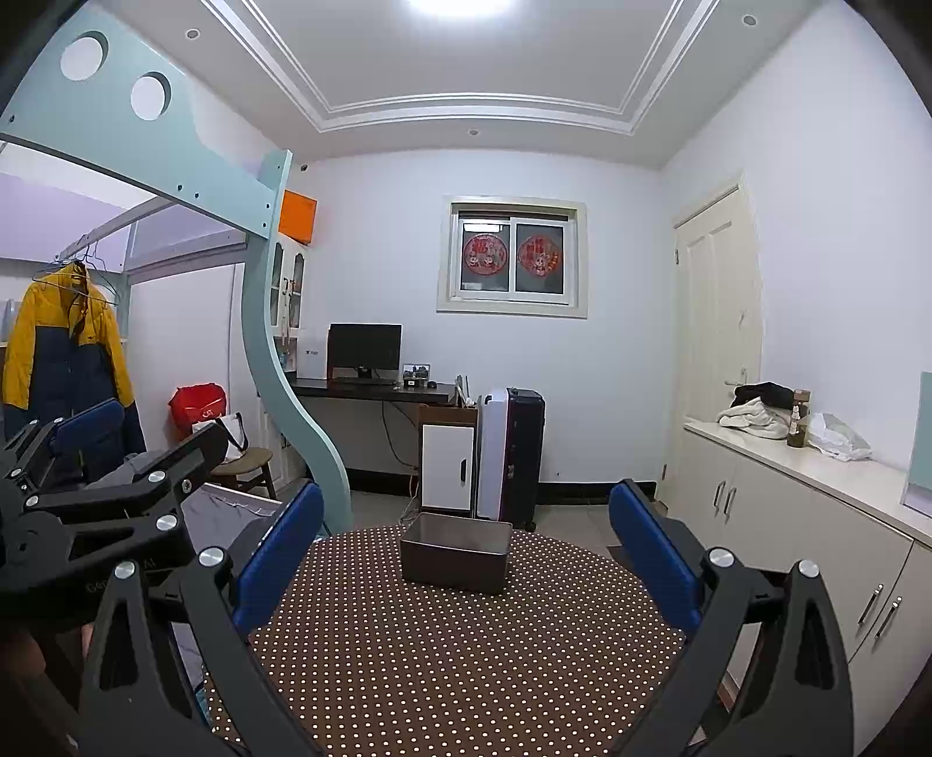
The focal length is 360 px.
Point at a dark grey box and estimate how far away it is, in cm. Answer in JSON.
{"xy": [444, 550], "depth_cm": 42.2}
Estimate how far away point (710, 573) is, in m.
0.066
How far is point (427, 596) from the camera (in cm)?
40.5
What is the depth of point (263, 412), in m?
1.961
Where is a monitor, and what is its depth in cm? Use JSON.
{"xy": [367, 348], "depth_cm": 230.5}
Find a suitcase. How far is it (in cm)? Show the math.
Position in the image: (509, 413)
Edges: (478, 456), (540, 461)
Span in pixels = sqrt((540 - 478)**2 + (461 - 456)**2) = 62 px
Physical span ~ 33.2 cm
Distance = focal length * physical span / span in pixels = 360 * 33.2 / 62 = 192.8 cm
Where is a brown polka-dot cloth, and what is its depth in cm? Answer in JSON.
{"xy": [386, 666], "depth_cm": 27.3}
